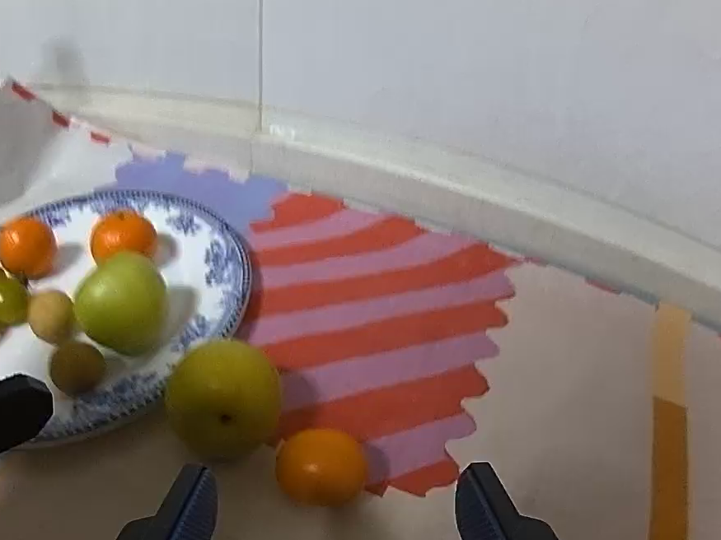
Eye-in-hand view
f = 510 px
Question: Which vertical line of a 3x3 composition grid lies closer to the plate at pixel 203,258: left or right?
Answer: Left

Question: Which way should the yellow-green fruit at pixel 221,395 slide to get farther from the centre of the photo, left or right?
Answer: Left

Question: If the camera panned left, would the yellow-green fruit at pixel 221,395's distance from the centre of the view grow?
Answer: No

